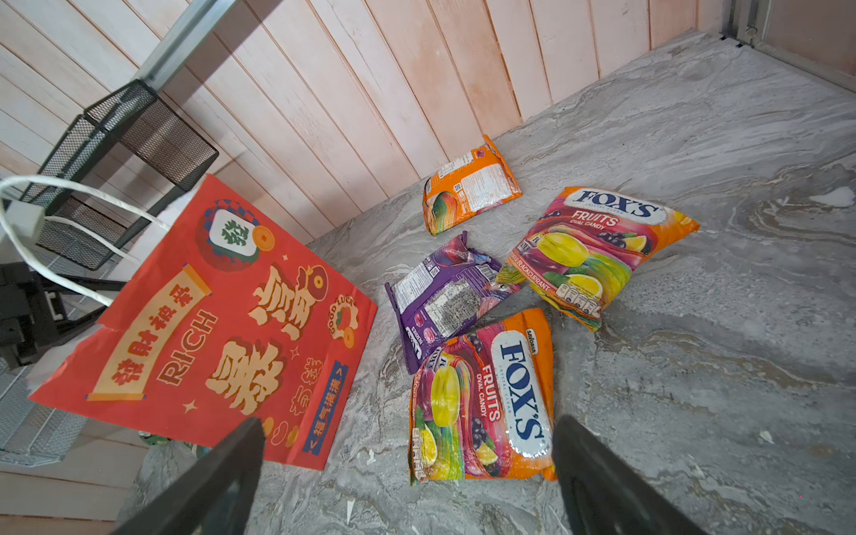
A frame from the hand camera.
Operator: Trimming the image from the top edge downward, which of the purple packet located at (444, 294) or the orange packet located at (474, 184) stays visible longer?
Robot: the purple packet
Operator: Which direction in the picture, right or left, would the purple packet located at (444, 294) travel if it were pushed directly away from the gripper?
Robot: right
